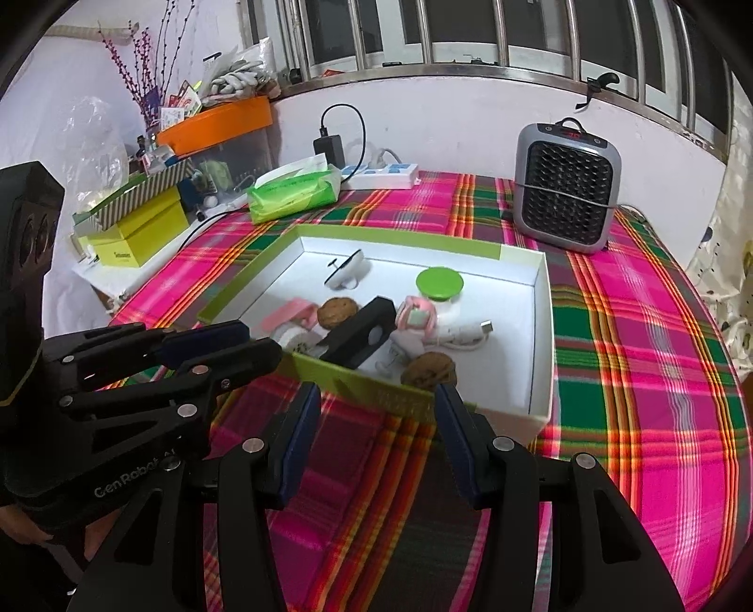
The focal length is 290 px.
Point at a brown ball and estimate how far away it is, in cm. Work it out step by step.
Pixel: (335, 309)
Edges: (318, 322), (352, 299)
Span in pixels = √((352 − 318)² + (322 − 299)²) = 41 px
Actual span ≈ 2.8 cm
Distance from the camera = focal length × actual span / span in pixels = 290 × 2.8 / 41 = 19.8 cm
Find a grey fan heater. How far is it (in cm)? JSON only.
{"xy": [568, 171], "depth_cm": 21.1}
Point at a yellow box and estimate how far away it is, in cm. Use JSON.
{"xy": [142, 232], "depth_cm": 37.4}
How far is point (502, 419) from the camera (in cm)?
12.2
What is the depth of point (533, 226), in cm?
26.8
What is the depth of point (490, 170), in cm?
47.2
